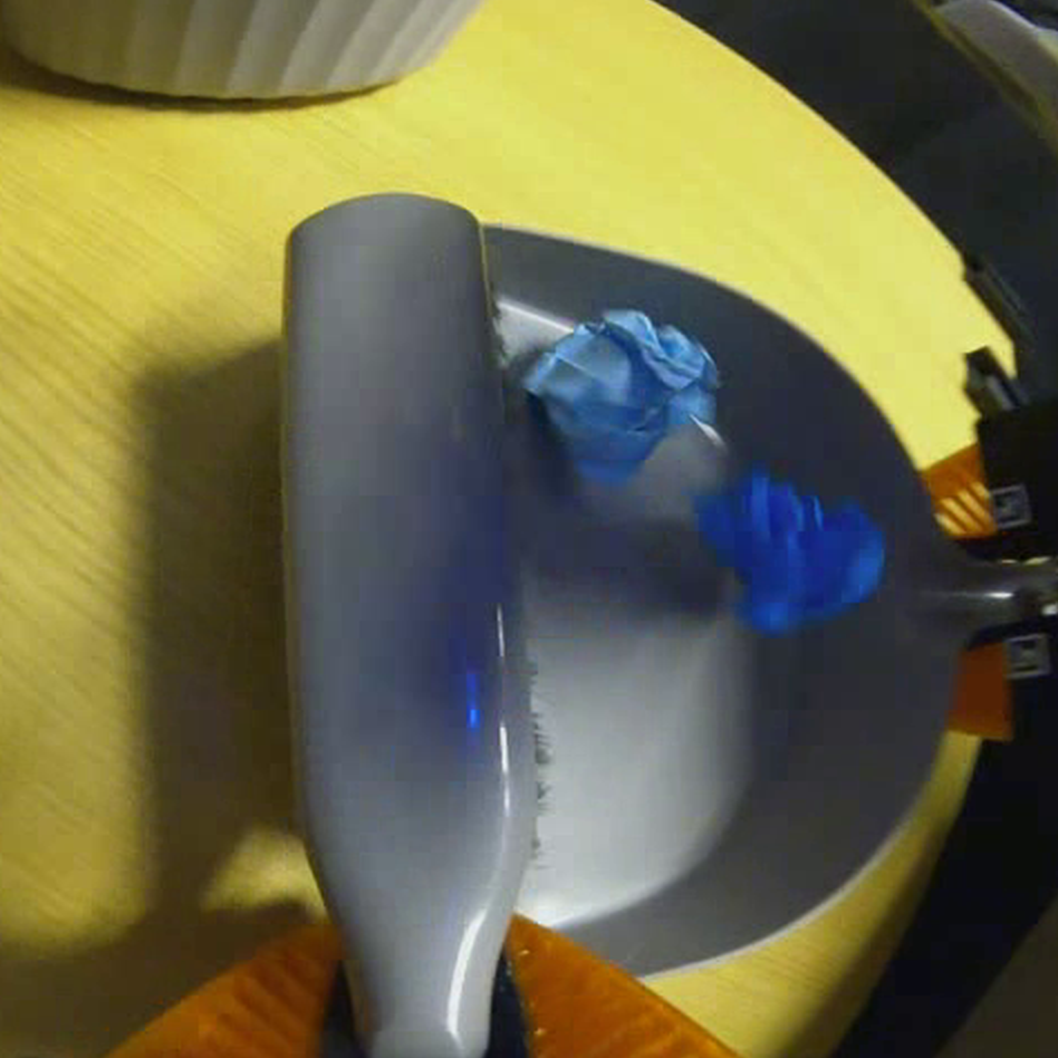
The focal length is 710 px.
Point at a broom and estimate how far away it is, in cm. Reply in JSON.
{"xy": [407, 541], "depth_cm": 9.1}
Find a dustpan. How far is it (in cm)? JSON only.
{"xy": [701, 766], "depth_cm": 19.0}
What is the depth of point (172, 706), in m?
0.16
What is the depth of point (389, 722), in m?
0.09
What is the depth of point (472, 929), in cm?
8.5
